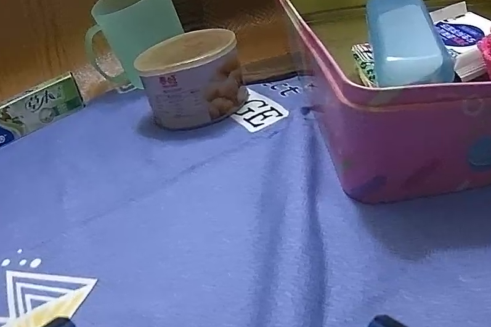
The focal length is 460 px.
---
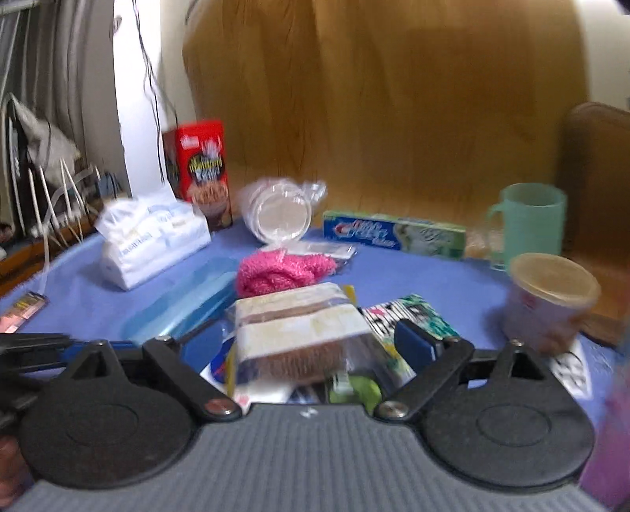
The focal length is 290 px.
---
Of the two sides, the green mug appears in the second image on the right.
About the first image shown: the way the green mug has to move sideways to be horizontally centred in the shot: right.
